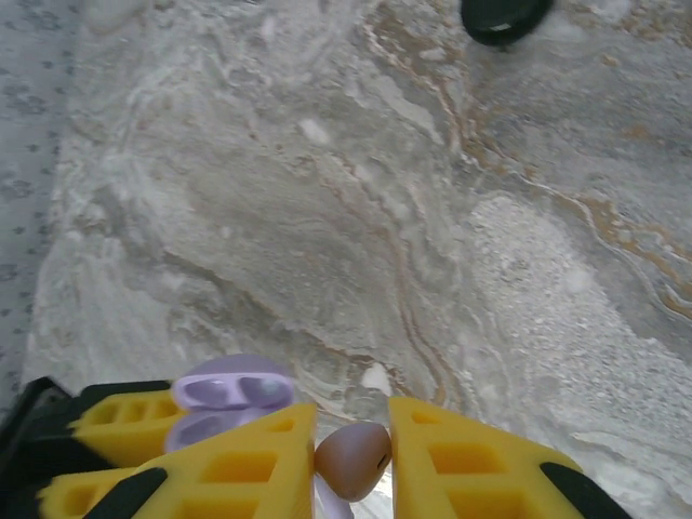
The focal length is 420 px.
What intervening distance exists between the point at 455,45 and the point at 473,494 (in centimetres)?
25.6

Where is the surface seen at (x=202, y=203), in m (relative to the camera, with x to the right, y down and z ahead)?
(-0.128, -0.050, 0.374)

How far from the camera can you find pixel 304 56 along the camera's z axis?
0.32 meters

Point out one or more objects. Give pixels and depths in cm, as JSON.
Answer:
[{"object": "desk", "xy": [324, 195], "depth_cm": 29.8}, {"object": "held earbud", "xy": [353, 454], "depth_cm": 8.7}]

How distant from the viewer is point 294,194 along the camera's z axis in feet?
1.03

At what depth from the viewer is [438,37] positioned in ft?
0.85

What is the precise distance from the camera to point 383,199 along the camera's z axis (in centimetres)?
27.1

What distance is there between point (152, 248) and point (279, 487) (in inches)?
15.72

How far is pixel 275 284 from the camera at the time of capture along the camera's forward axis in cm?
31.7

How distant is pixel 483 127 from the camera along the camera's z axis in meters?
0.24

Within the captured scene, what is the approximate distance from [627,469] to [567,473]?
0.561 feet

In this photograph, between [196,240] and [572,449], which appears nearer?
[572,449]

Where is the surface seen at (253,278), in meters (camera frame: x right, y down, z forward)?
(-0.073, 0.014, 0.330)

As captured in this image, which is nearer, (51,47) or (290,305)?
(290,305)

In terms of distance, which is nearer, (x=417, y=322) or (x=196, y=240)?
(x=417, y=322)

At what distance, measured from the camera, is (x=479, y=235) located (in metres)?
0.23

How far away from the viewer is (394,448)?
3.18 inches

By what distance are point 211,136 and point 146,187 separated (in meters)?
0.11
